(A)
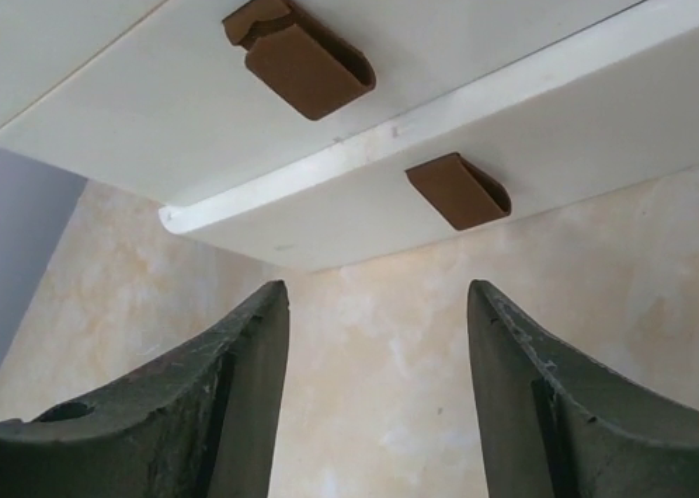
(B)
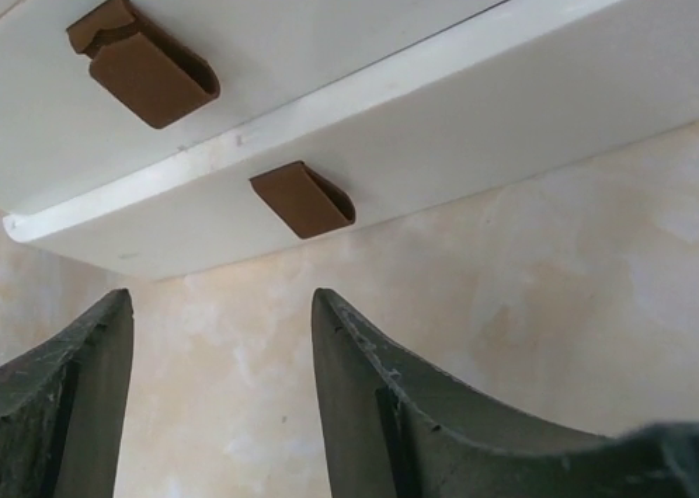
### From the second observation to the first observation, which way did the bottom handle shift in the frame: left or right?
right

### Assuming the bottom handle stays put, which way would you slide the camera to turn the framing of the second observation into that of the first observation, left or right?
left

